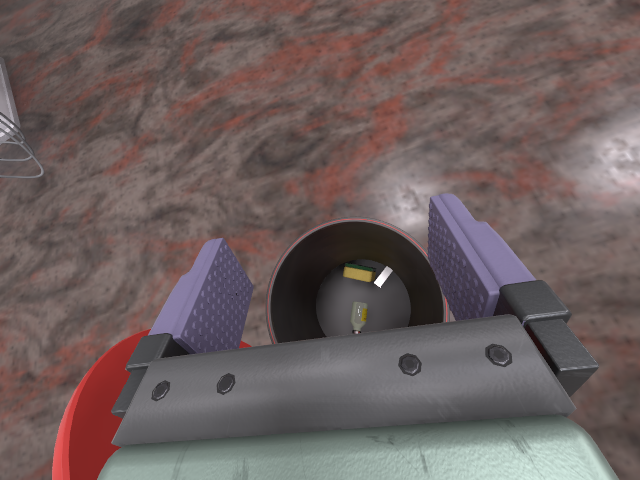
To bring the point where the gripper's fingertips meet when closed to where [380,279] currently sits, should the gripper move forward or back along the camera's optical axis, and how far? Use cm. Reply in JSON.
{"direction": "forward", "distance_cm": 52.7}

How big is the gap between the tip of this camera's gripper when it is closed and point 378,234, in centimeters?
31.0

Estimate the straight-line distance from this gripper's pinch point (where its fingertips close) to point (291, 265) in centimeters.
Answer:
30.8

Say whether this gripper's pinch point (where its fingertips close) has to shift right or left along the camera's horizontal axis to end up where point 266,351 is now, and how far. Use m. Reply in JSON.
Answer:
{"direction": "left", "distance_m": 0.018}

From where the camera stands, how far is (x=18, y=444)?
77.8 centimetres

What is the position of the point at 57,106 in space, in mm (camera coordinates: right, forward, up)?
(-1123, 1129, 571)

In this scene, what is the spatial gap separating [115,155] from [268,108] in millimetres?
612

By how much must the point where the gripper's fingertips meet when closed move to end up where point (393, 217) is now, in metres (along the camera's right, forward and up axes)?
(0.198, 0.597, 0.066)

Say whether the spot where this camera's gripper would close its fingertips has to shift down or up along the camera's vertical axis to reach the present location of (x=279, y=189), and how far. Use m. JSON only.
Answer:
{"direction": "up", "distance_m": 0.161}

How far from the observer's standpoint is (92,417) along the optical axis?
154 millimetres

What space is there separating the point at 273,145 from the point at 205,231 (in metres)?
0.353

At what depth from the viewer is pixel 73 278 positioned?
2.914ft

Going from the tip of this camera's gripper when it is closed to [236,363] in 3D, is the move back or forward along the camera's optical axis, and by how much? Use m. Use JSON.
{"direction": "back", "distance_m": 0.064}

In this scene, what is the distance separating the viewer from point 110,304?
835 millimetres

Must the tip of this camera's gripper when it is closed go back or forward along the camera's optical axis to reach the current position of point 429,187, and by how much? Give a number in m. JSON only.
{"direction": "forward", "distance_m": 0.598}

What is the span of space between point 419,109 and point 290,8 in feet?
2.203

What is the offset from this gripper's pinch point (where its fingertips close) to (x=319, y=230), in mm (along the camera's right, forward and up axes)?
(-5, 267, 18)

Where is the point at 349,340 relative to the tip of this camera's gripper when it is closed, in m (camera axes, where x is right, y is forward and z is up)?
(0.003, -0.067, -0.021)

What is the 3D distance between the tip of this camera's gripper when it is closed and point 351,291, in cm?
56.3

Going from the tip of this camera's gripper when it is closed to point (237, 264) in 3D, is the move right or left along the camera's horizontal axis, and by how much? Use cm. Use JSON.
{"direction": "left", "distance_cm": 4.6}
